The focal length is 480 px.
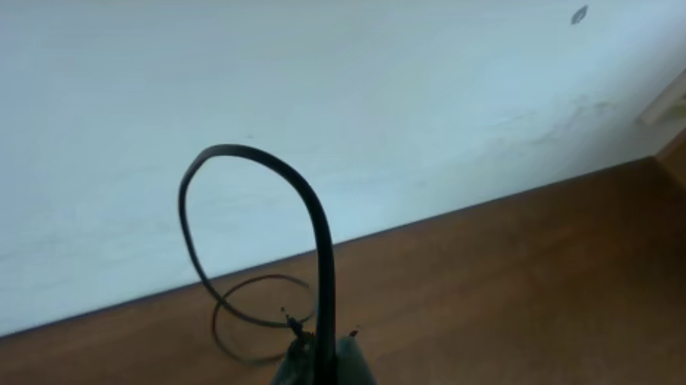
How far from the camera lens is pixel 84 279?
443 mm

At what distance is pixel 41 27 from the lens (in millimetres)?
246

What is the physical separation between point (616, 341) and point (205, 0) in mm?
662

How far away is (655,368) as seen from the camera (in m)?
0.638

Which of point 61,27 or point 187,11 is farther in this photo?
point 187,11

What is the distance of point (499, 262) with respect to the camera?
2.241ft

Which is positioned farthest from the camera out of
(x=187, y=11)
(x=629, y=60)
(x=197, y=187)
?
(x=629, y=60)

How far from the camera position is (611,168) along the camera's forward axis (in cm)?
90.4

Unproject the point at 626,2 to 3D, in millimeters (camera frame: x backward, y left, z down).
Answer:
(-476, -282, -190)

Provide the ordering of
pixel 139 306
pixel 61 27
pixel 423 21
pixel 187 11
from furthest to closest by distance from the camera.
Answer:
1. pixel 139 306
2. pixel 423 21
3. pixel 187 11
4. pixel 61 27

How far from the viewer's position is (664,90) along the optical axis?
2.331 feet

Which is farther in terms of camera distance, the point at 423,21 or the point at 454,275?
the point at 454,275

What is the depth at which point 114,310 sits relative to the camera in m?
0.497

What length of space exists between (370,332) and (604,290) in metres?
0.377

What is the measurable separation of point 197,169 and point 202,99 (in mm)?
76

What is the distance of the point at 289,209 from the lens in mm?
506

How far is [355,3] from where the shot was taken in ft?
1.075

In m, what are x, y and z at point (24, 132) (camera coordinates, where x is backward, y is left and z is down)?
(-0.291, 0.198, -0.037)

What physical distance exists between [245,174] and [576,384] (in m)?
0.482

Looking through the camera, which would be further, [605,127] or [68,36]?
[605,127]

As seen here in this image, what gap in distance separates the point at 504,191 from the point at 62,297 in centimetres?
60.9

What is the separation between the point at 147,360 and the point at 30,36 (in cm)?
34.3

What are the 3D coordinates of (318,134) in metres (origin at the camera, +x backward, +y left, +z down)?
(-0.427, 0.022, -0.052)
